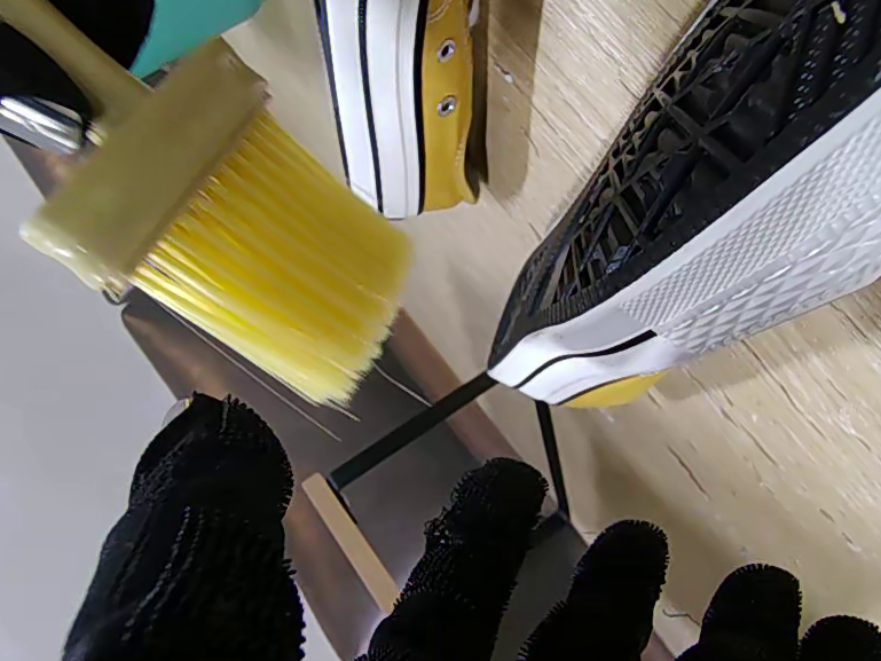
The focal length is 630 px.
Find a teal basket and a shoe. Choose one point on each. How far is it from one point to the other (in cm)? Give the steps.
Teal basket: pixel (206, 10), depth ≈ 41.5 cm
Shoe: pixel (394, 5), depth ≈ 21.3 cm
Difference in the image plane ≈ 19.8 cm
Depth difference = 41.5 − 21.3 = 20.2 cm
Total distance = √(difference in the image plane² + depth difference²) = √(19.8² + 20.2²) = 28.3 cm
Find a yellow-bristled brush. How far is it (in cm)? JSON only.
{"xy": [202, 214], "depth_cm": 15.3}
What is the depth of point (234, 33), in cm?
54.0
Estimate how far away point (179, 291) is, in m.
0.153
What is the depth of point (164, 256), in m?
0.149
